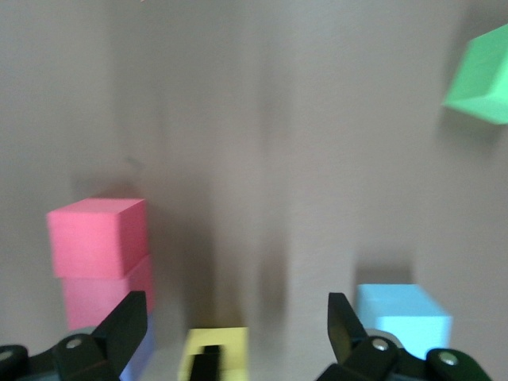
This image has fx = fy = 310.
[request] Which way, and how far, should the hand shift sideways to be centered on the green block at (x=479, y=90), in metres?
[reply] right by 0.190 metres
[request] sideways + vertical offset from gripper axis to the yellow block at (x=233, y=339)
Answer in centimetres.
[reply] left by 1.4 centimetres, then down by 10.1 centimetres
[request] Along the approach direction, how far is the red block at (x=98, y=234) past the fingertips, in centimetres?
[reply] 9.8 centimetres
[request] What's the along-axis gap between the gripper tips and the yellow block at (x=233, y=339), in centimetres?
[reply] 14.4 centimetres
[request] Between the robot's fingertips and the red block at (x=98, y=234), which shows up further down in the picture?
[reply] the robot's fingertips
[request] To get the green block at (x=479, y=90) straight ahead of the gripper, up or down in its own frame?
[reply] up
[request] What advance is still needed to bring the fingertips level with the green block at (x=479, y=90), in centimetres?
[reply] 9.6 centimetres
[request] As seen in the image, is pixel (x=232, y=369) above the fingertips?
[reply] no
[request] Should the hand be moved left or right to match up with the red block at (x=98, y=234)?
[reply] left
